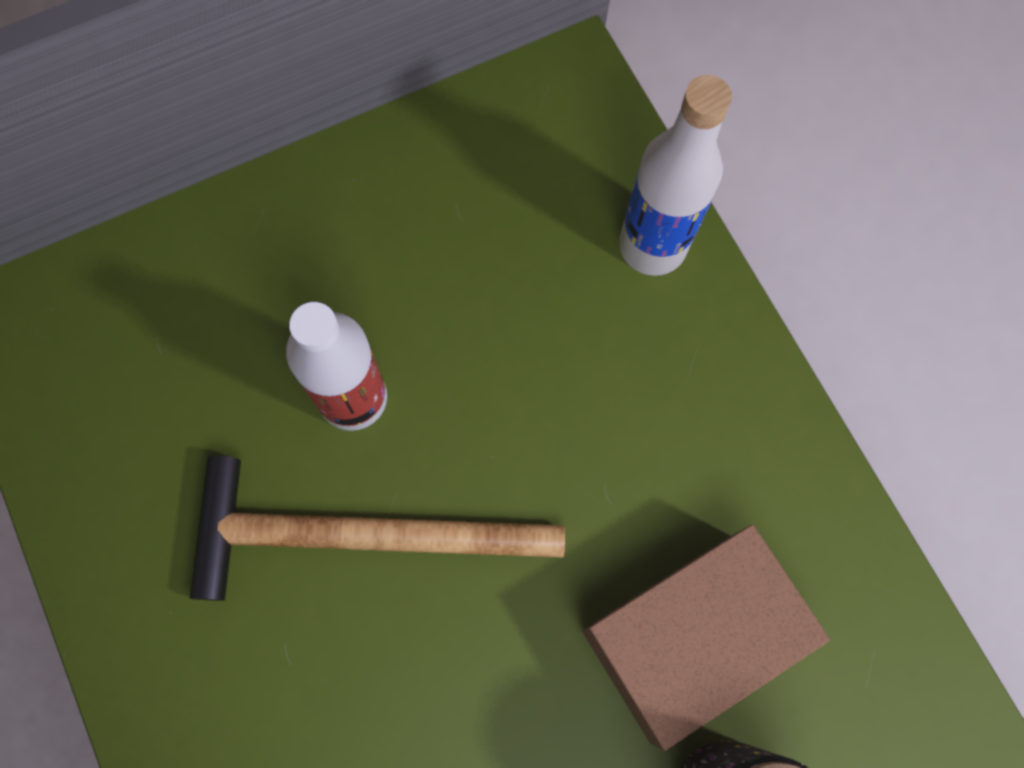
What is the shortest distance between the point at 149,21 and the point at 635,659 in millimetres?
556

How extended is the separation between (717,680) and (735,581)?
71mm

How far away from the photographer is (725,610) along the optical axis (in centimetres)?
69.5

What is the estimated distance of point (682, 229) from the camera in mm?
753

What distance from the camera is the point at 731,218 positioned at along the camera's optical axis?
1.527m

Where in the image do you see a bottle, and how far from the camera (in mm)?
(676, 181), 693 mm

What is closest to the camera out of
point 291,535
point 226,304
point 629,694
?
point 629,694

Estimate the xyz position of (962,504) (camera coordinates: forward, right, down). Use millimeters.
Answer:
(1406, 654, 175)

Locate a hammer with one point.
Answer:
(339, 533)

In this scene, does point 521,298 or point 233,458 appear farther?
point 521,298

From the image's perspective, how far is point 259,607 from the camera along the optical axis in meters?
0.758

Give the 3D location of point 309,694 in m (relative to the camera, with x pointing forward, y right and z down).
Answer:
(0.741, -0.155, 0.237)

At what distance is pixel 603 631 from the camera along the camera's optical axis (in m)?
0.690

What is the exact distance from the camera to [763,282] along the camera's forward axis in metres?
1.497

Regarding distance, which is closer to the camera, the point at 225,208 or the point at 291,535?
the point at 291,535

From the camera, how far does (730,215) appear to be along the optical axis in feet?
5.013

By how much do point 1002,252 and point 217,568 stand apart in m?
1.307

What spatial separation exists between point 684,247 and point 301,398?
0.340m

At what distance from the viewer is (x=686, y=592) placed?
69.8 cm
